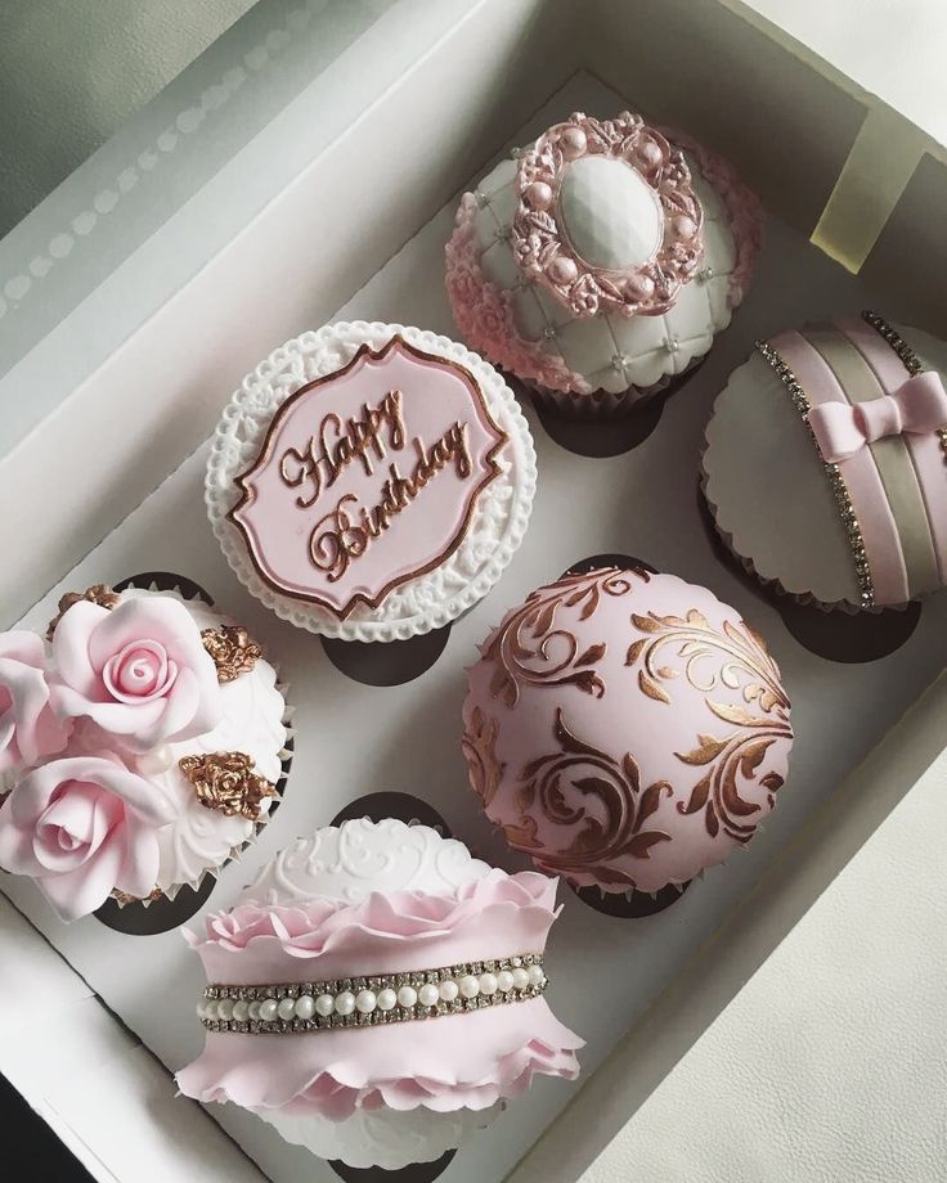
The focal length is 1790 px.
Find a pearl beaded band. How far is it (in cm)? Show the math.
Position in the image: (372, 997)
Edges: (197, 1015), (544, 979)
Apparent size = √((544 - 197)² + (1015 - 979)²) = 349 px
Actual size ≈ 6.8 cm
Distance = focal length · actual size / apparent size = 1790 · 6.8 / 349 = 34.9 cm
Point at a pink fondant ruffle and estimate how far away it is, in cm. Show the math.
Position in the image: (390, 1064)
Edges: (178, 1083), (579, 1044)
Apparent size = √((579 - 178)² + (1083 - 1044)²) = 403 px
Actual size ≈ 7.9 cm
Distance = focal length · actual size / apparent size = 1790 · 7.9 / 403 = 35.1 cm
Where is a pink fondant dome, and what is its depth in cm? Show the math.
Position in the image: (625, 729)
Edges: (481, 655), (772, 804)
Apparent size = √((772 - 481)² + (804 - 655)²) = 327 px
Actual size ≈ 7.0 cm
Distance = focal length · actual size / apparent size = 1790 · 7.0 / 327 = 38.3 cm
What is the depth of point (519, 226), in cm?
39.7
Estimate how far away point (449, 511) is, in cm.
40.0
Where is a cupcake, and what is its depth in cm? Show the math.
Position in the image: (378, 995)
Edges: (178, 1076), (541, 957)
Apparent size = √((541 - 178)² + (1076 - 957)²) = 382 px
Actual size ≈ 7.6 cm
Distance = focal length · actual size / apparent size = 1790 · 7.6 / 382 = 35.6 cm
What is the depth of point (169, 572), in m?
0.439
